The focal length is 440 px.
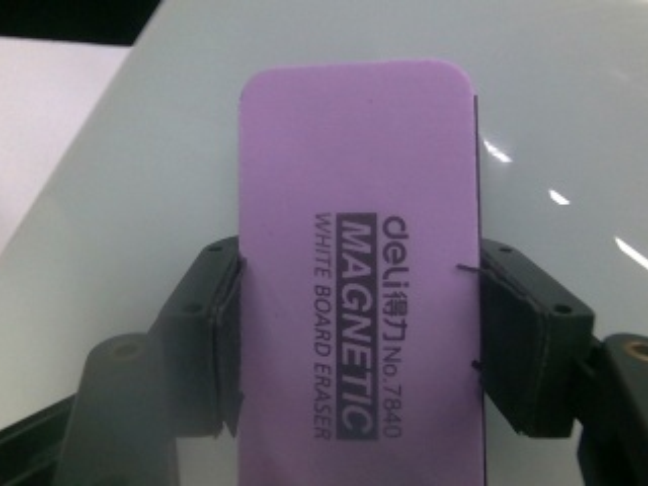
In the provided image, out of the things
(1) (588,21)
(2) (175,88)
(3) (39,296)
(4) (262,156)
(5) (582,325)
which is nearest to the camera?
(5) (582,325)

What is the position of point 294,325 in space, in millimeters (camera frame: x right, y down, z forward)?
(-6, 16, 84)

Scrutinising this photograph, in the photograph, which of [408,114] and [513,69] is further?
[513,69]

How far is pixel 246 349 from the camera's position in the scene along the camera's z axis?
8.6 centimetres

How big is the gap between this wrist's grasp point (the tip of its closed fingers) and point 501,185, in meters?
0.060

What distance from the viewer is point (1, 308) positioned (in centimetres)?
19.0

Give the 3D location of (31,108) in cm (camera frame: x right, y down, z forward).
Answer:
(-23.4, -10.7, 34.4)

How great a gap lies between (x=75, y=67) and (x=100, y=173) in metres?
0.315

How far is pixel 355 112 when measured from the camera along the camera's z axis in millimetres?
85

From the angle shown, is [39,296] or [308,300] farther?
[39,296]

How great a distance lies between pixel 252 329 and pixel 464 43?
0.112 m

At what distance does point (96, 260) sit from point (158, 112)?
0.203ft

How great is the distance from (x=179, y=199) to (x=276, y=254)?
8.4cm

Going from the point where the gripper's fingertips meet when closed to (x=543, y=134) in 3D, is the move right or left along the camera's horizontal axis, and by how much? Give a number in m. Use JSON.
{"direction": "right", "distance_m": 0.060}

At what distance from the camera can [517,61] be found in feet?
0.446

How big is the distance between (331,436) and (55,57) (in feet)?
1.522

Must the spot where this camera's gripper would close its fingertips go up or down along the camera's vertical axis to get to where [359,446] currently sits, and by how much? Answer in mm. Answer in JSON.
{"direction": "down", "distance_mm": 30}

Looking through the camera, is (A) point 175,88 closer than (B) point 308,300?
No

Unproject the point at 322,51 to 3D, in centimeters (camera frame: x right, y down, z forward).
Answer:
(0.0, -6.3, 14.4)

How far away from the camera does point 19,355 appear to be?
183 mm

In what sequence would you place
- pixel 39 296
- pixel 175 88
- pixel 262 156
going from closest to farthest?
1. pixel 262 156
2. pixel 175 88
3. pixel 39 296

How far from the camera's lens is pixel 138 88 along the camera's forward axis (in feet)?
0.541

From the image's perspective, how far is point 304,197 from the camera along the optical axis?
8.5 cm

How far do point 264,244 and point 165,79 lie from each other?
4.22 inches

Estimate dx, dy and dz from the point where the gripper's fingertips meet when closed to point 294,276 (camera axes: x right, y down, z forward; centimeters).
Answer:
(-1.2, 0.0, -2.8)

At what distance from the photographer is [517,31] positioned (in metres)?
0.136

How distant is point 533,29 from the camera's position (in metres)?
0.135
